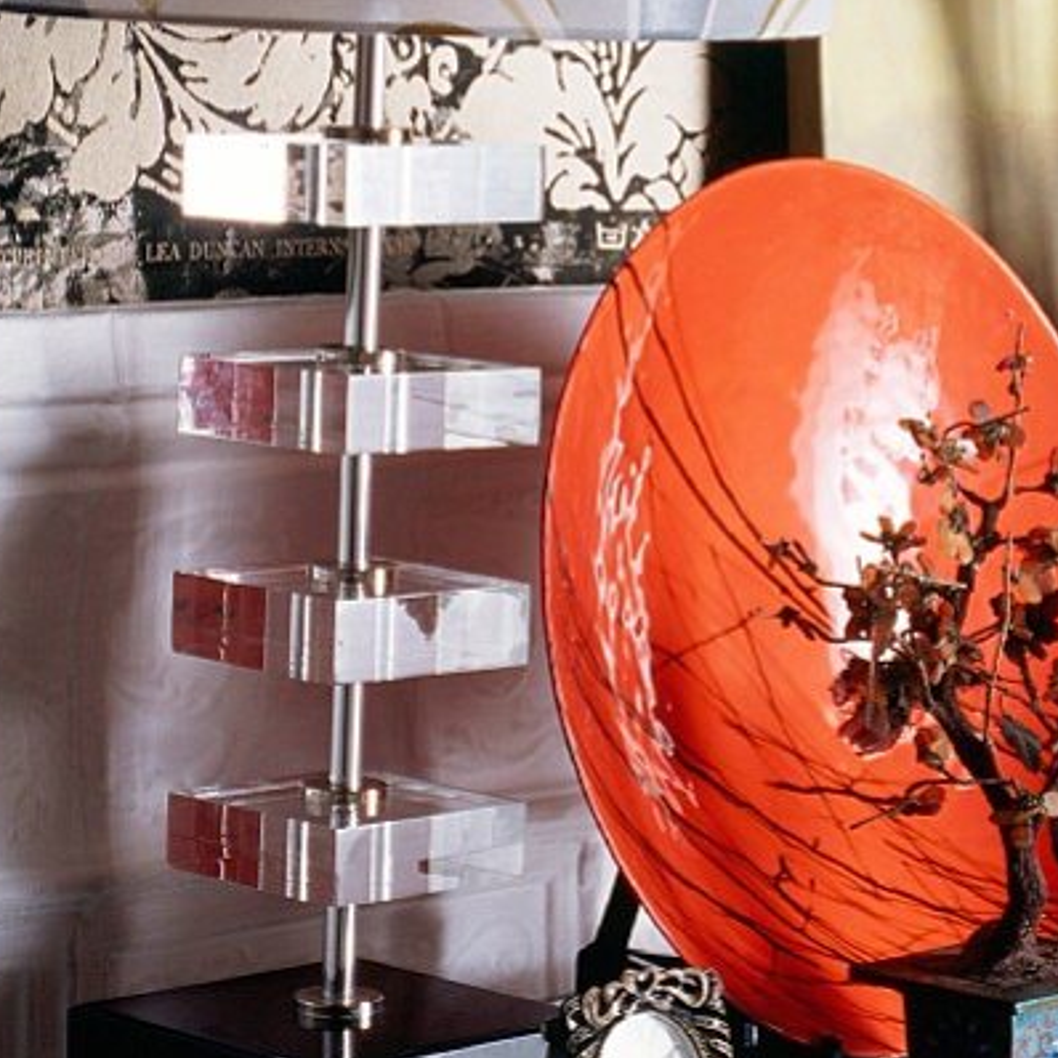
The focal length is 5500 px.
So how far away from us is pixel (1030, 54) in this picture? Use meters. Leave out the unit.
2.54

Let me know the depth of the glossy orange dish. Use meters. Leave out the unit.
2.22

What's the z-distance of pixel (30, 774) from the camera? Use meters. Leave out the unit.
2.24

